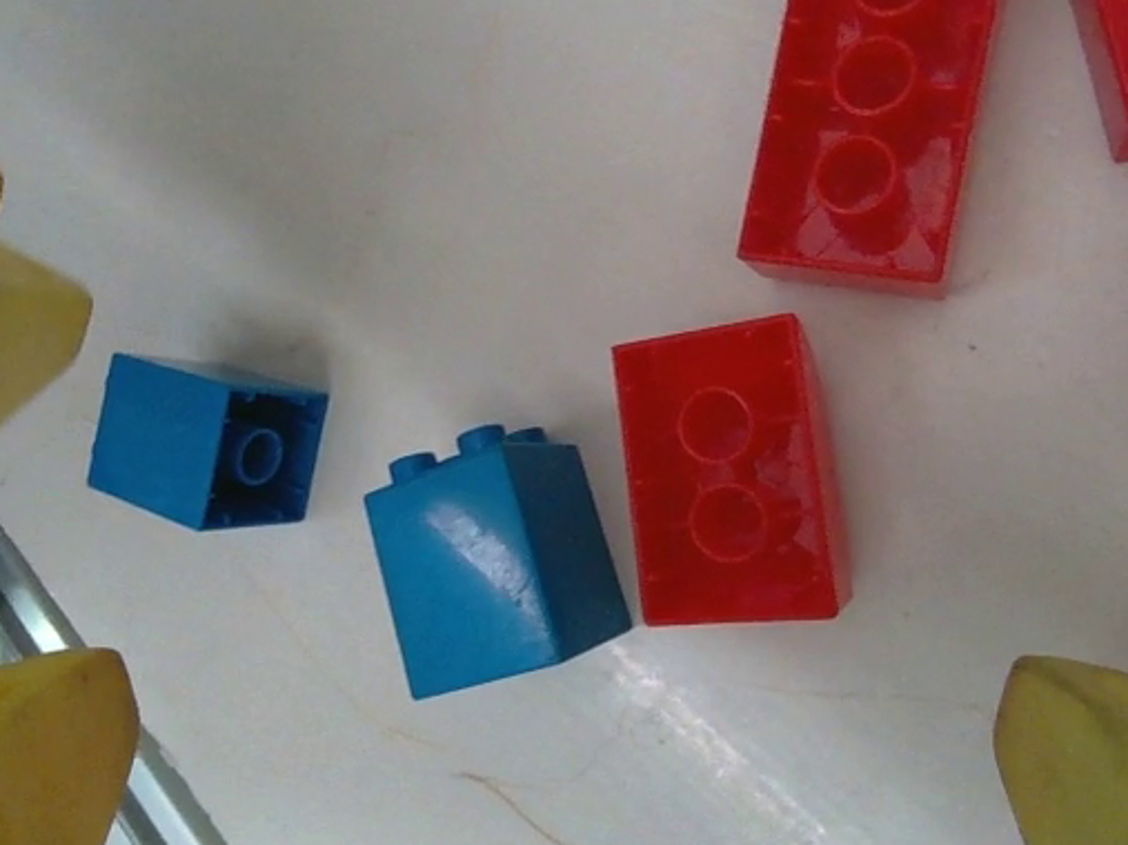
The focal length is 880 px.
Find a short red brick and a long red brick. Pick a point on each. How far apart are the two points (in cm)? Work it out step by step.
Short red brick: at (730, 472), depth ≈ 14.3 cm
Long red brick: at (882, 74), depth ≈ 13.9 cm
Gap across the image ≈ 6.8 cm
Depth gap = 14.3 - 13.9 = 0.4 cm
Straight-line distance = √(gap across the image² + depth gap²) = √(6.8² + 0.4²) = 6.8 cm
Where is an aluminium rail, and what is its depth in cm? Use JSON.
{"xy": [161, 830], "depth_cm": 22.3}
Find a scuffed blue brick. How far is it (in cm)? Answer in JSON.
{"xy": [497, 563], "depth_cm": 15.0}
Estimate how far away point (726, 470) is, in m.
0.144
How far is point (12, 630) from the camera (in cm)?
25.8
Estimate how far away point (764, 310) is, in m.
0.164
